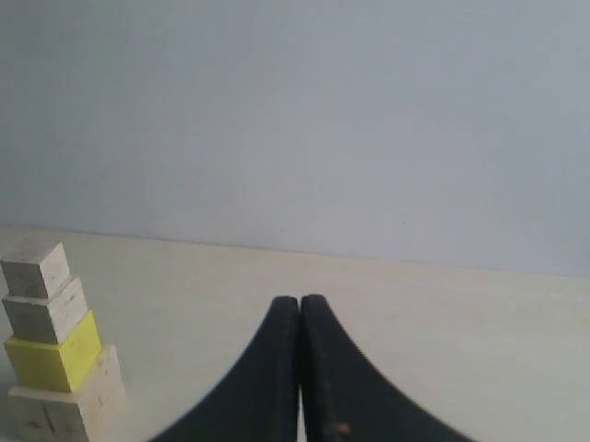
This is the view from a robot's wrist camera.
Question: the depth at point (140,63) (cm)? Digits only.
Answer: 72.0

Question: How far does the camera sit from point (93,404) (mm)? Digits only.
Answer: 495

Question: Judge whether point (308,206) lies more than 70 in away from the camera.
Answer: No

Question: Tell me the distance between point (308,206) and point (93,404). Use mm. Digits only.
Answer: 440

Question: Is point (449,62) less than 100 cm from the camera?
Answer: Yes

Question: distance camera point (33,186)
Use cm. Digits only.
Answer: 86.6

